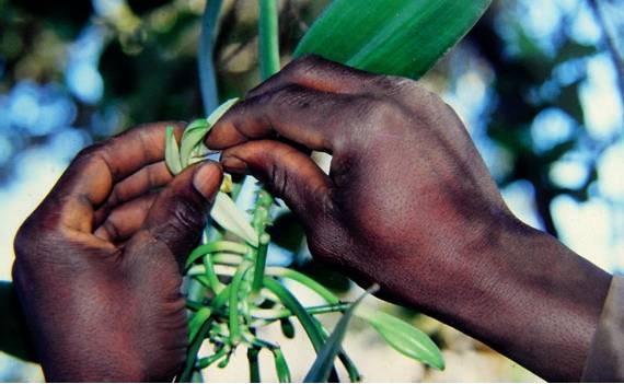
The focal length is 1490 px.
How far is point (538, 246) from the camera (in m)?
0.74
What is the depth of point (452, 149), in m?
0.75
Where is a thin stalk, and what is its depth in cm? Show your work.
Position in the image: (308, 309)
Opposite edges: (253, 315), (350, 304)
Apparent size = √((350 - 253)² + (315 - 304)²) = 98 px
True size ≈ 5.2 cm
Depth = focal length · true size / apparent size = 1490 · 5.2 / 98 = 79.1 cm
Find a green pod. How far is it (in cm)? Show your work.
Position in the image: (404, 337)
Opposite edges: (358, 310), (443, 363)
Apparent size = √((443 - 358)² + (363 - 310)²) = 100 px
True size ≈ 5.0 cm
Depth = focal length · true size / apparent size = 1490 · 5.0 / 100 = 74.5 cm
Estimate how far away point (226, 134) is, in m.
0.80
